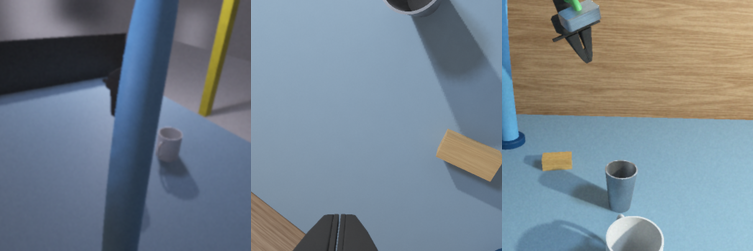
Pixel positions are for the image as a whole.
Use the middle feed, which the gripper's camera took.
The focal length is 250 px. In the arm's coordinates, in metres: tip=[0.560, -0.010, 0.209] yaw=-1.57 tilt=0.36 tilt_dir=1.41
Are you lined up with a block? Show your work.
Block: pixel (470, 155)
Where the gripper would land: (422, 104)
Error right in the picture ≈ 0.070 m
Error up in the picture ≈ -0.059 m
Picture right, in the arm's axes = (cos(yaw), sin(yaw)) = (cos(-1.57), sin(-1.57)) = (0.001, -1.000)
Picture up, in the arm's axes = (-sin(yaw), cos(yaw)) = (1.000, 0.001)
Move = error right × picture right + error up × picture up = 0.070 × (0.001, -1.000) + (-0.059) × (1.000, 0.001) = (-0.059, -0.070) m
New position = tip + move = (0.560, -0.010) + (-0.059, -0.070) = (0.501, -0.080) m
Distance to move = √((-0.059)² + (-0.070)²) = 0.092 m
Lined up (within 0.02 m)? 0.092 ≥ 0.02, so no
